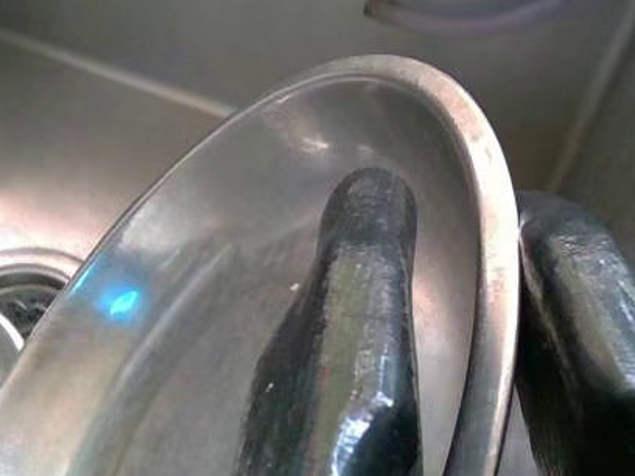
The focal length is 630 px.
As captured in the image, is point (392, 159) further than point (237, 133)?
No

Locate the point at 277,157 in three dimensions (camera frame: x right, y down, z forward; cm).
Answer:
(-1.2, -2.5, 19.9)

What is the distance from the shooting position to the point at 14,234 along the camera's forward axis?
16.52 inches

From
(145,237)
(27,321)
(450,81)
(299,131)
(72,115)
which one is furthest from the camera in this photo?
(72,115)

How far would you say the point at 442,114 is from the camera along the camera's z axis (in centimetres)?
11.6

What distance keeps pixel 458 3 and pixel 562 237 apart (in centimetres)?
27.9

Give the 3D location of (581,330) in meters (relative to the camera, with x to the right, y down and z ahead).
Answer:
(0.027, 0.010, 0.063)

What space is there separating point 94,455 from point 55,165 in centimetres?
29.5

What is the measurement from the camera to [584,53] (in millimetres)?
304

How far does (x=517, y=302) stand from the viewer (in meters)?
0.071

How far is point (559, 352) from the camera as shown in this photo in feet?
0.213

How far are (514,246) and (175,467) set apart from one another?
0.140 metres

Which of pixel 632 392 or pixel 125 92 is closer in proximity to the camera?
pixel 632 392

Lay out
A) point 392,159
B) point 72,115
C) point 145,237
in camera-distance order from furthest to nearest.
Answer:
1. point 72,115
2. point 145,237
3. point 392,159

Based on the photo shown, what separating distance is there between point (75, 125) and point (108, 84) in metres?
0.042

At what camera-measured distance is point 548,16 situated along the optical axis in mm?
300

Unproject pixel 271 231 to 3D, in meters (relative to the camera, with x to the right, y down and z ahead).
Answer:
(-0.014, -0.002, 0.203)

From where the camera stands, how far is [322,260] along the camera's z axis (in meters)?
0.076

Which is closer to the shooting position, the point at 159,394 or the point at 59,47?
the point at 159,394

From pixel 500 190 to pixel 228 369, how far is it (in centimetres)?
12.4

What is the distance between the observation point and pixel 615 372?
58 mm

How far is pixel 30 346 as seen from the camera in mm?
229

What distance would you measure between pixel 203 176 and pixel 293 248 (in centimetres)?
4.7
